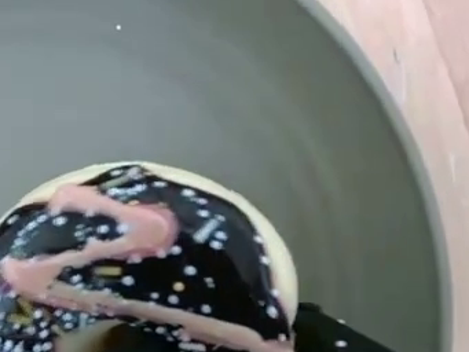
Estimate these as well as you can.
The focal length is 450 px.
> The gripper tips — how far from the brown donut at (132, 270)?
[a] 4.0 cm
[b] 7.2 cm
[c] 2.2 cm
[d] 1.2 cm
a
